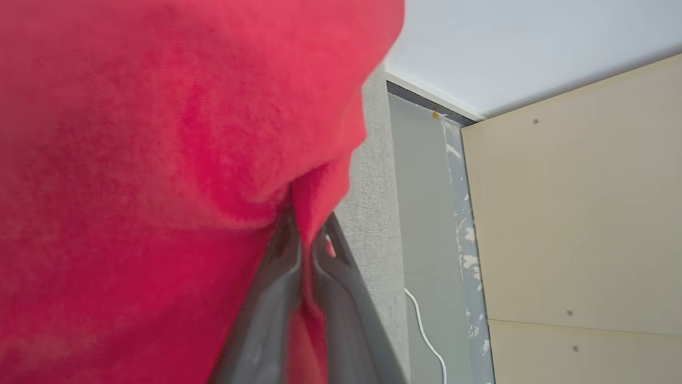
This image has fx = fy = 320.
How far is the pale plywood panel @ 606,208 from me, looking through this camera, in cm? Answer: about 76.9 centimetres
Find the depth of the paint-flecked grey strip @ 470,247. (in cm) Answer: about 94.9 centimetres
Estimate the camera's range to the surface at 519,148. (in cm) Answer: about 93.2 centimetres
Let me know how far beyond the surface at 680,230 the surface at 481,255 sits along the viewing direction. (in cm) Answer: about 29.2 centimetres
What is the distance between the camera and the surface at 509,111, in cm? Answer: about 97.3 centimetres
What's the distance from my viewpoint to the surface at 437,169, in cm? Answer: about 91.6 centimetres
